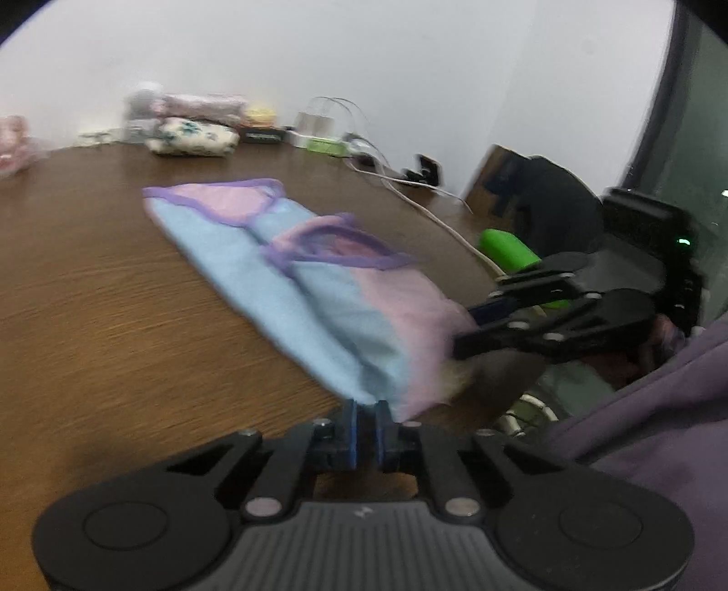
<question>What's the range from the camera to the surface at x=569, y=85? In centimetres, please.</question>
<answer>Close to 88cm.</answer>
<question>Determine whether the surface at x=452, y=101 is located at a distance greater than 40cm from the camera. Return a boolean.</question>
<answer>true</answer>
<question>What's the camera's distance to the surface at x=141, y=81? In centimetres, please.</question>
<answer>Close to 44cm.</answer>
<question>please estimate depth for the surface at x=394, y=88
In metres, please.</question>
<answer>Maybe 0.84m.</answer>
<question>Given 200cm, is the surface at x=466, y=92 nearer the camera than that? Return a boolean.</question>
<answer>true</answer>
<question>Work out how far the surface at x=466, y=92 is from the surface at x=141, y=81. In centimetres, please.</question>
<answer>Roughly 106cm.</answer>
